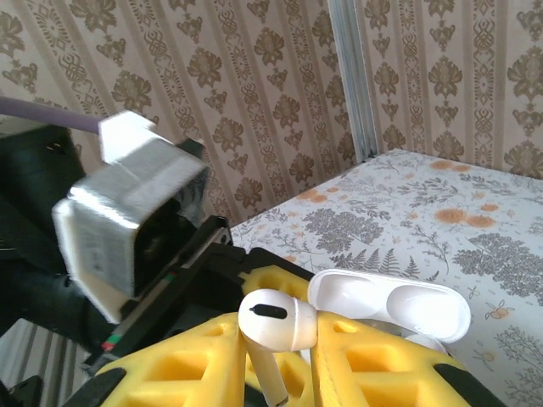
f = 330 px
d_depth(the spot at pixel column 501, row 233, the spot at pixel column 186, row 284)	11 inches
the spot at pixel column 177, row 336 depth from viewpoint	3 inches
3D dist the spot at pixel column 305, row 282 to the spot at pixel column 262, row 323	3 inches
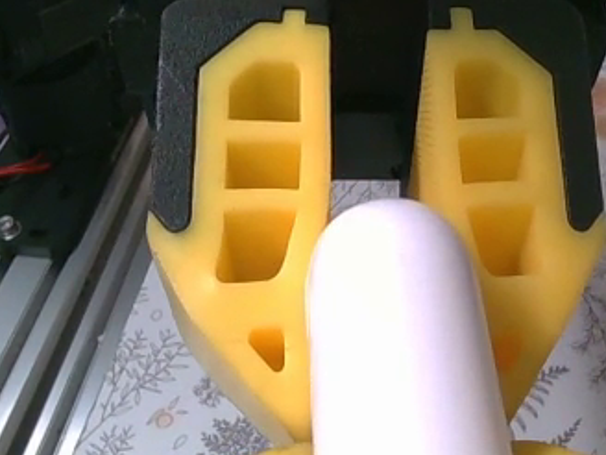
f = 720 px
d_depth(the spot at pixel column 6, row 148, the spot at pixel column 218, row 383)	15 inches
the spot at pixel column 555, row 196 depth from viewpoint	4 inches
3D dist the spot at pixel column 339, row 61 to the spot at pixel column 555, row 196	2 inches
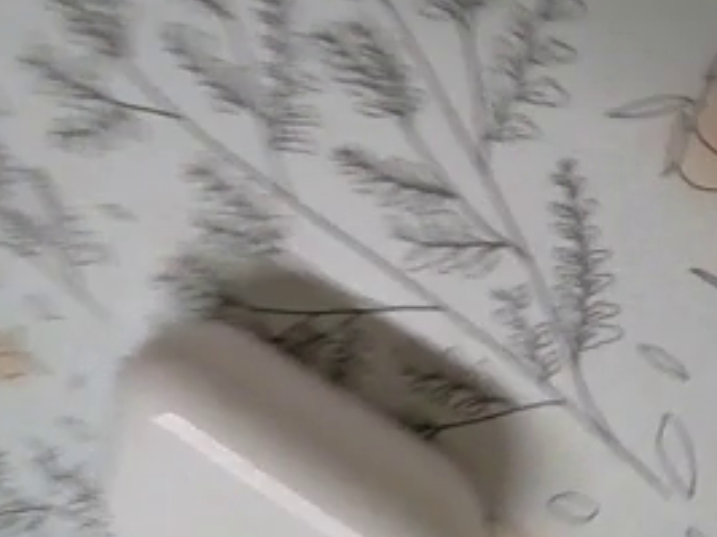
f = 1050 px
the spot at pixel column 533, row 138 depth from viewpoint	5 inches
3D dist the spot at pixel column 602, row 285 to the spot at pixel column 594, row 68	1 inch
